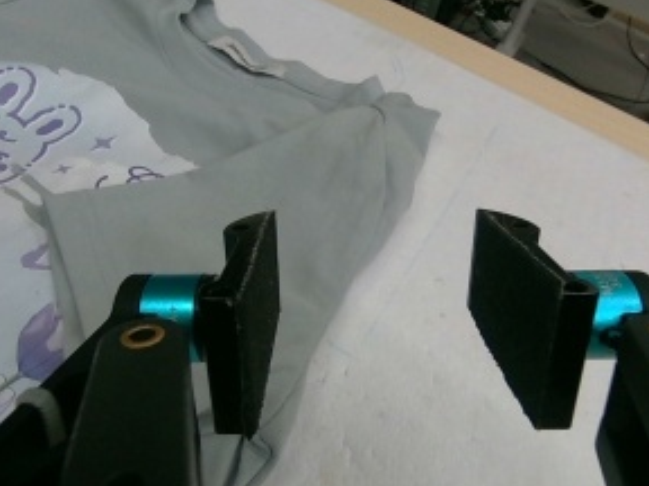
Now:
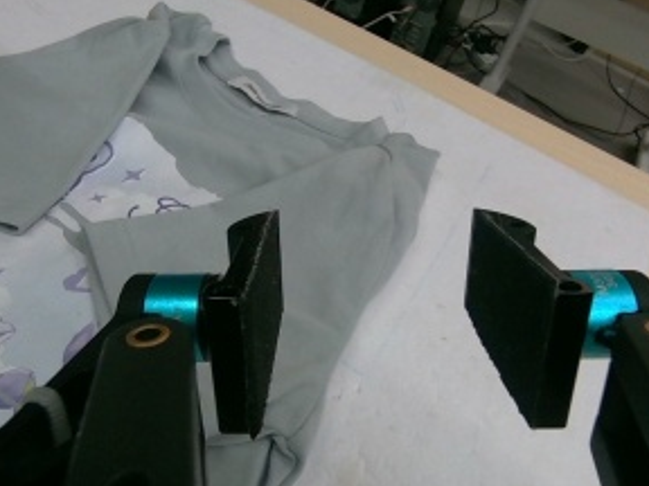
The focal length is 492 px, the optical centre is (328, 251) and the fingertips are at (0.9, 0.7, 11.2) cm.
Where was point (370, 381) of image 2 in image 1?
[359, 363]
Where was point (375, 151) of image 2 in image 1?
[366, 112]
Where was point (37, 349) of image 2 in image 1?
out of view
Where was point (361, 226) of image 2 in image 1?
[349, 193]
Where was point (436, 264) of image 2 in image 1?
[434, 233]
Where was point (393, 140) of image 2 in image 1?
[388, 100]
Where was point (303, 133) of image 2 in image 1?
[289, 95]
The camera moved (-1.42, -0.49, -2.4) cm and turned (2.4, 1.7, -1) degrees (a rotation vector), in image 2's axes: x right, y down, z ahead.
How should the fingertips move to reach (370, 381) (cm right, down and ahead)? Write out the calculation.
Same point in image 1: (359, 363)
Lens distortion: small
Without the rotation = (359, 363) rotated by (-2.4, -1.7, 1) degrees = (342, 385)
Parallax in x = 342 - 370 = -28 px
Pixels from centre = 342 - 328 = 14 px
Depth = (focal length * move right - pixels from centre * move ahead) / parallax = (492 * (-1.42) - 14 * (-2.4)) / (-28) = (-698.64 - (-33.6)) / (-28) = -665.04 / (-28) = 23.8 cm
Right of the camera = (x - centre x) * depth / focal length = (370 - 328) * 23.8 / 492 = 2.0 cm
Down from the camera = (y - centre y) * depth / focal length = (381 - 251) * 23.8 / 492 = 6.3 cm
Offset = (right, down, depth) - fingertips = (2.0, 6.3, 23.8) - (0.9, 0.7, 11.2) = (1.1, 5.6, 12.6) cm
Between the fingers? no
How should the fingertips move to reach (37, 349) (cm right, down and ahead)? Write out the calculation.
Same point in image 1: out of view, so can't triangulate
Estimated depth: about 21.1 cm
Right of the camera: about -12.6 cm
Down from the camera: about 4.3 cm
Offset = (right, down, depth) - fingertips = (-12.6, 4.3, 21.1) - (0.9, 0.7, 11.2) = (-13.5, 3.6, 9.9) cm
Between the fingers? no
